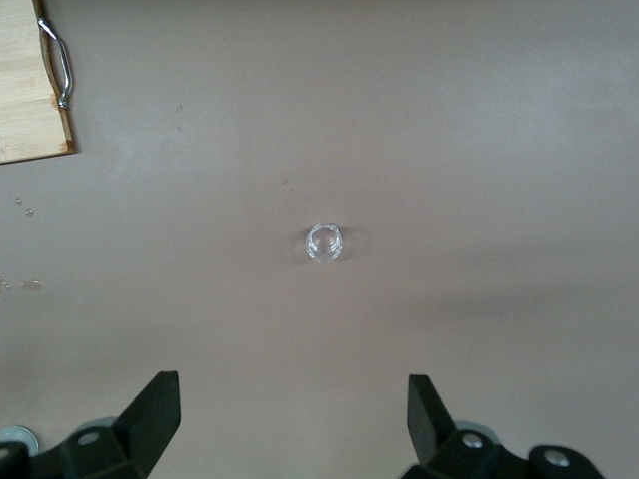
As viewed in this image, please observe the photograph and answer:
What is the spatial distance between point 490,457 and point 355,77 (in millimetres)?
520

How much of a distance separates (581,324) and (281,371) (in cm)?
46.6

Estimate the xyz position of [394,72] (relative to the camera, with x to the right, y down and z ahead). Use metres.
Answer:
(0.104, -0.229, 0.534)

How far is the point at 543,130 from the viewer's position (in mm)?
542

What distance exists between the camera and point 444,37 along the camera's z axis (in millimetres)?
526

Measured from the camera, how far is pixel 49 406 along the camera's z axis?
24.70 inches

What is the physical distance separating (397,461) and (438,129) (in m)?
0.527

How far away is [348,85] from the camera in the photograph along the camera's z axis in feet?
1.766

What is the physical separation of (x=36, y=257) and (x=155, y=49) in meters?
0.356

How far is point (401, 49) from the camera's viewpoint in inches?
20.85

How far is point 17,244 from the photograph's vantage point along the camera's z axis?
23.01 inches

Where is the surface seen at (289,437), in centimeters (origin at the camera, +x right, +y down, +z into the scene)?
(-4.9, 32.1, 62.7)

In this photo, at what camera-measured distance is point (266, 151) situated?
55.6 cm

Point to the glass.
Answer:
(324, 244)

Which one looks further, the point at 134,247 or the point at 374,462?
the point at 374,462

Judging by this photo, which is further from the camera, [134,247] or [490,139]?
[134,247]

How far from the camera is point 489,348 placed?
595 mm
